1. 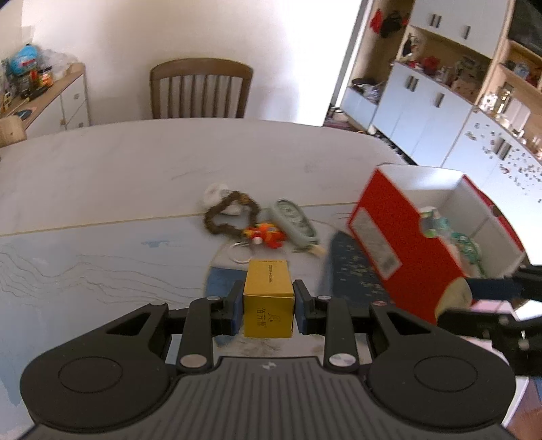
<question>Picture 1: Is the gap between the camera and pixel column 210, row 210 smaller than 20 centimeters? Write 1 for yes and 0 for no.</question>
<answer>0</answer>
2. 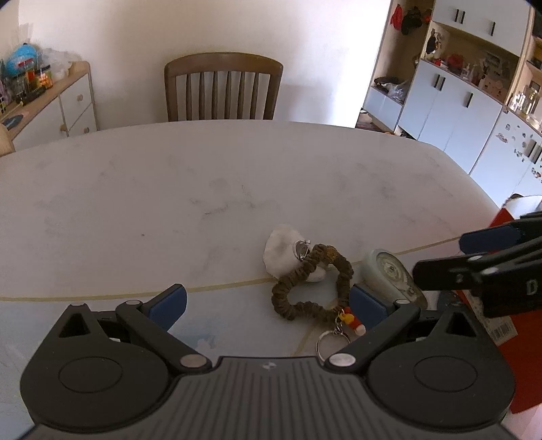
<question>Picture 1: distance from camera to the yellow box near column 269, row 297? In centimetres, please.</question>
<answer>around 12.4 centimeters</answer>
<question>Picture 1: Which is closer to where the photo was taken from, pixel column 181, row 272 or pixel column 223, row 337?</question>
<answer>pixel column 223, row 337</answer>
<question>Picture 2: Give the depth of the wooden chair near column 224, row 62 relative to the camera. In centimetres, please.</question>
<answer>around 79.9 centimeters</answer>
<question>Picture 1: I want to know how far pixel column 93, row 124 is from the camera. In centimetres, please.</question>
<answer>around 94.1 centimeters</answer>
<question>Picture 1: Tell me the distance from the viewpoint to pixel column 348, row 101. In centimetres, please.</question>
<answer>around 277.0 centimeters</answer>
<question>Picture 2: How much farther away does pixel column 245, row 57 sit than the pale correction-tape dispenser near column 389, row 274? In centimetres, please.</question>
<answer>around 60.5 centimeters</answer>
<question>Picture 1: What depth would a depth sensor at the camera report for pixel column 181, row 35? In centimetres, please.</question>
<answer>around 81.5 centimeters</answer>
